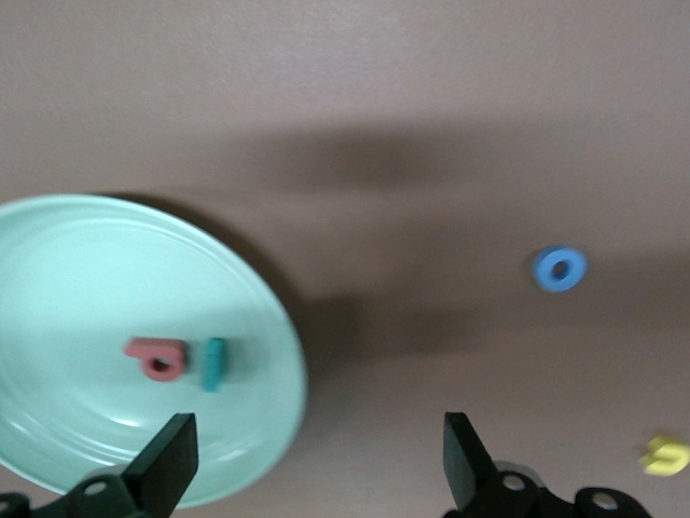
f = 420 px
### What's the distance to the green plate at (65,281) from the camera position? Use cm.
22.1

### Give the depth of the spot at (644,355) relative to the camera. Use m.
0.249

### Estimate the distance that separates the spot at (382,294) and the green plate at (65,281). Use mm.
170

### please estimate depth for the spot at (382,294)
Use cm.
23.2

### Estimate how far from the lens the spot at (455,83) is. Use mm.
193

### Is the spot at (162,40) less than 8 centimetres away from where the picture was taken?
no

